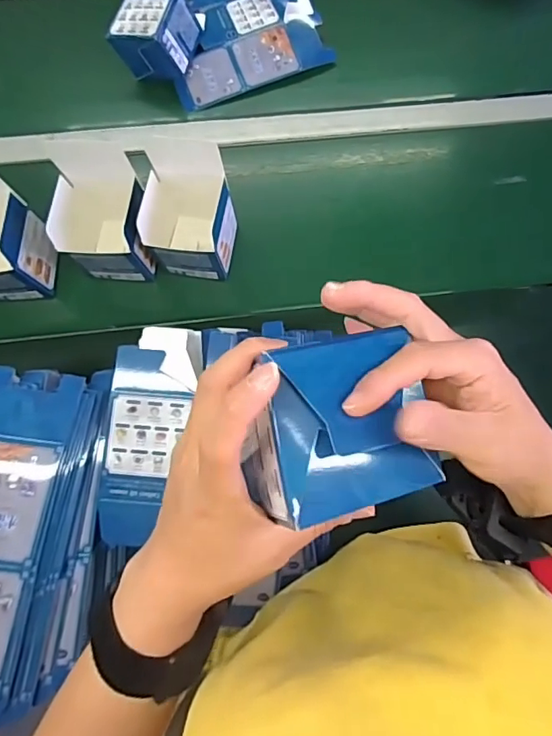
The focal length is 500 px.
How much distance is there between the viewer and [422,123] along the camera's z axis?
644mm

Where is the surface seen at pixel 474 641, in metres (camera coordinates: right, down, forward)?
(0.087, 0.115, 0.241)

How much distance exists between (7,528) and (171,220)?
38.4 centimetres

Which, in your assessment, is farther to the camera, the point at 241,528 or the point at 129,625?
the point at 129,625

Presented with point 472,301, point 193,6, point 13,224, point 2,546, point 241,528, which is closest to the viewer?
point 241,528

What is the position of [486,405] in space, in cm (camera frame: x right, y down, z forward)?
(10.3, 1.6, 24.5)

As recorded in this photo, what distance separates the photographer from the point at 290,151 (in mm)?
661

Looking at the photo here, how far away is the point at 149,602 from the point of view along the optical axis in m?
0.283

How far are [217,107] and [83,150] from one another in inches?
7.56

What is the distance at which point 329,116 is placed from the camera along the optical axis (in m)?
0.650

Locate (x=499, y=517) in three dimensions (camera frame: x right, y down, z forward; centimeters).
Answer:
(13.6, 8.6, 31.7)

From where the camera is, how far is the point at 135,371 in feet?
1.532

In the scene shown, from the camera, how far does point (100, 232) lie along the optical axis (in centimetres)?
65.7

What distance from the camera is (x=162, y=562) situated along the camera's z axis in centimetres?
27.8

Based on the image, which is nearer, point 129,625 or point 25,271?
point 129,625

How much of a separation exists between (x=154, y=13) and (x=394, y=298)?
0.576 m

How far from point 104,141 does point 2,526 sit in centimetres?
48.7

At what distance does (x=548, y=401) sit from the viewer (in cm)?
59.8

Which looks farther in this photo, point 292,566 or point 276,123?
point 276,123

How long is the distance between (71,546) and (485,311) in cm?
49.6

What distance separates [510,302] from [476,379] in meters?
0.413

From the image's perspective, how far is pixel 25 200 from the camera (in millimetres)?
556

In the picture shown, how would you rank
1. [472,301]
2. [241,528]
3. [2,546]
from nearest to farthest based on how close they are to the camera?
1. [241,528]
2. [2,546]
3. [472,301]
